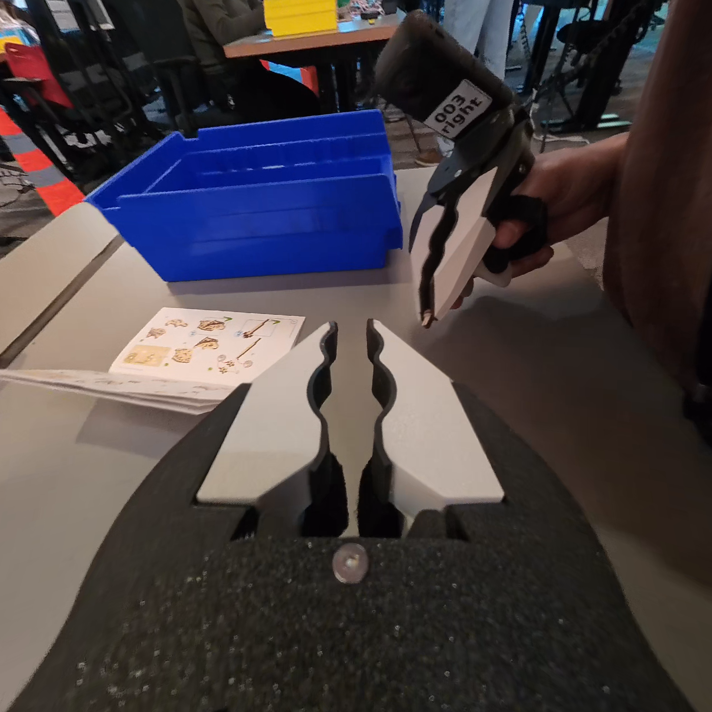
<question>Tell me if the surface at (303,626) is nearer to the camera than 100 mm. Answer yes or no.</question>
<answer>Yes.</answer>
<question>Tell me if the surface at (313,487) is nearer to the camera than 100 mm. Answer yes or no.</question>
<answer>Yes.</answer>
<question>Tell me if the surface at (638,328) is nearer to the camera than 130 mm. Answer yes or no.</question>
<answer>No.</answer>
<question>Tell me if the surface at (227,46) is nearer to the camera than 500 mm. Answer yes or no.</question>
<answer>No.</answer>
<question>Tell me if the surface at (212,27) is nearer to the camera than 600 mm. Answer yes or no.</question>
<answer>No.</answer>
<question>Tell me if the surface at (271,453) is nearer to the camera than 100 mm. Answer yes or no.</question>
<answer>Yes.</answer>
